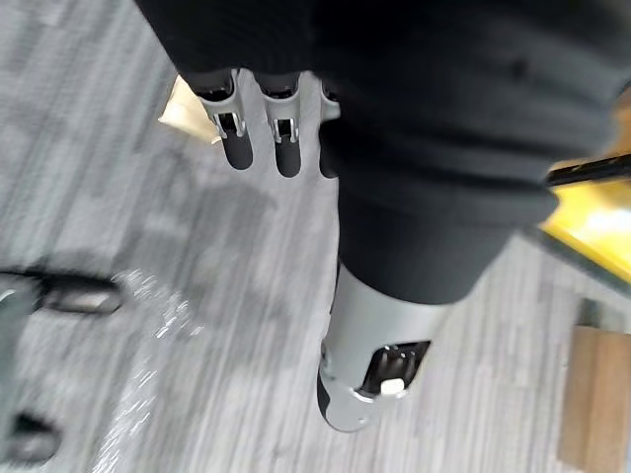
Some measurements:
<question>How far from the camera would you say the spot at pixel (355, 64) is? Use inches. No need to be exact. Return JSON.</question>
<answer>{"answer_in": 2}</answer>
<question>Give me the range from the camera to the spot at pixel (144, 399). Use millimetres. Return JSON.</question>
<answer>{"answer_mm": 560}</answer>
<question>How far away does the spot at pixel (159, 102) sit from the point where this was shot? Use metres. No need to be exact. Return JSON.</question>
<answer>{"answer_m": 0.62}</answer>
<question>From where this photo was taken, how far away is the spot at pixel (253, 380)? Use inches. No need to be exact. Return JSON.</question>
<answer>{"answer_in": 25}</answer>
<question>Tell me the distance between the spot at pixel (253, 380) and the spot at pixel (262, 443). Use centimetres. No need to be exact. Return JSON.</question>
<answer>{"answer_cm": 14}</answer>
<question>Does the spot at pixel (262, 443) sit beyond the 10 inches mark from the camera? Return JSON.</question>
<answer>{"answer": true}</answer>
